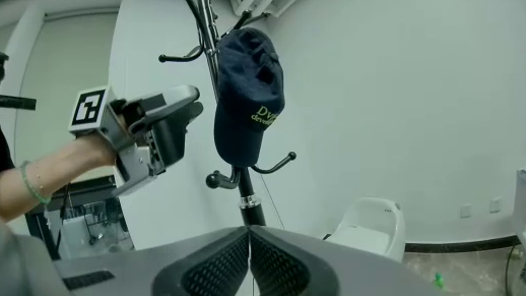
the cap at (250,71), width
Use centimetres.
Probably around 11.3 cm.

The cap at (250,71) — depth? Use centimetres.
I'd estimate 25.8 cm.

